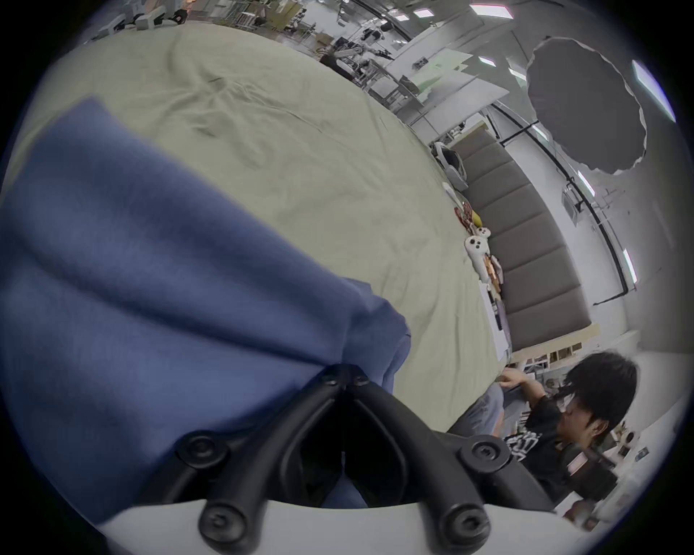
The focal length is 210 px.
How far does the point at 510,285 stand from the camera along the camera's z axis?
0.64m

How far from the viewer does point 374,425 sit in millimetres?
61

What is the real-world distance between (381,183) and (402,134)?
52.3cm

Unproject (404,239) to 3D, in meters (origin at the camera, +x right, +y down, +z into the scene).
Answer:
(0.069, -0.048, 0.239)

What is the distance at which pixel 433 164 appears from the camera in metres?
0.70

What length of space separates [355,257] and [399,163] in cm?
32.0

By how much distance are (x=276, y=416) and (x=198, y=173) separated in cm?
14.0

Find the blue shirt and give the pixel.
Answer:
(150, 293)

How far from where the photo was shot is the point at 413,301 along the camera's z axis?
203 millimetres

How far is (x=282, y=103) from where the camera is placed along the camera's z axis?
0.19 meters

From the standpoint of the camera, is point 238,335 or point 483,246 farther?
point 483,246

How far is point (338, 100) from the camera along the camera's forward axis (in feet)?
1.09

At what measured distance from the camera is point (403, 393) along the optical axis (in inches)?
5.91

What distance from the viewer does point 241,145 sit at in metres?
0.13

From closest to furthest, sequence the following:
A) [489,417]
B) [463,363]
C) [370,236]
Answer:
[370,236], [463,363], [489,417]

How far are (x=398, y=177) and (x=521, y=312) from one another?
2.318 ft

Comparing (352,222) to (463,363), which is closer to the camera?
(352,222)

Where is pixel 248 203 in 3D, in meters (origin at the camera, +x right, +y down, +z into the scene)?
(-0.063, -0.048, 0.116)
